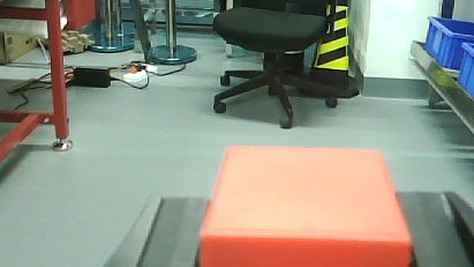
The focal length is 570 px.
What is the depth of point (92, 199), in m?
1.927
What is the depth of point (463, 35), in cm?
234.6
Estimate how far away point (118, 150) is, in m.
2.270
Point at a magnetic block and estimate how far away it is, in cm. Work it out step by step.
Location: (307, 235)
Endpoints: (201, 260), (409, 260)
Apparent size = 409 − 201 = 208 px
Real size ≈ 3.1 cm
Distance from the camera = focal length × real size / apparent size = 570 × 3.1 / 208 = 8.5 cm
